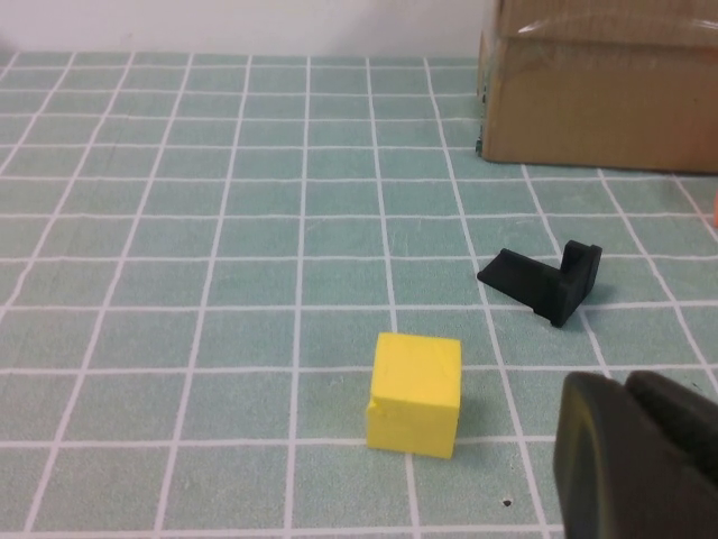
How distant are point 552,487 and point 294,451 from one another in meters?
0.104

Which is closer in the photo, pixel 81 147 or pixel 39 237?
pixel 39 237

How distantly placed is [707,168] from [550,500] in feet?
0.906

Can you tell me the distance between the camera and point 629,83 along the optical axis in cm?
40.3

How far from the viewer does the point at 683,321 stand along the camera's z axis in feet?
1.119

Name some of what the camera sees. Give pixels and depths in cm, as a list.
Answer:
- yellow block (414, 393): 26.0 cm

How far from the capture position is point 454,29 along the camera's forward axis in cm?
56.7

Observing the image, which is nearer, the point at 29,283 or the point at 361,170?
the point at 29,283

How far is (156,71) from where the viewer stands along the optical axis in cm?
55.1

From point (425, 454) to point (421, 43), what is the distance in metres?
0.402

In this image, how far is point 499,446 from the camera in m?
0.284

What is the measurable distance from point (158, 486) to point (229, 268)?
0.436 feet

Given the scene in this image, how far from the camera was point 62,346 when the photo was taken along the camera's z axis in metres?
0.325

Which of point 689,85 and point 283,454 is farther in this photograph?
point 689,85

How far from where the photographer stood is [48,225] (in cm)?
39.7

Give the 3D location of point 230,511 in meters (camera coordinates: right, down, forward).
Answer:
(-0.047, 0.086, 0.261)

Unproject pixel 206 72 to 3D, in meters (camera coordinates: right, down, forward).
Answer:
(-0.119, -0.171, 0.550)

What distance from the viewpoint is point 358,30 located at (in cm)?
56.9
